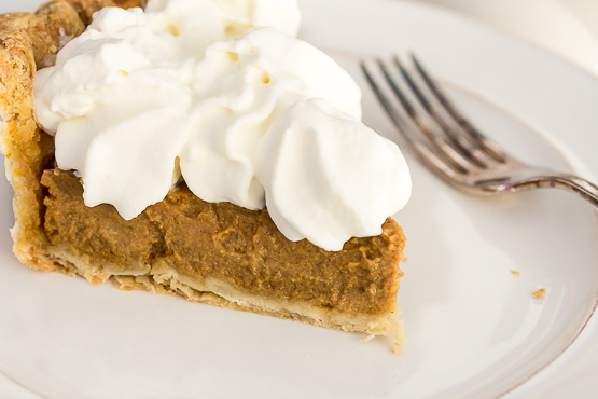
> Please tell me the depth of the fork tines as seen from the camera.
415 millimetres
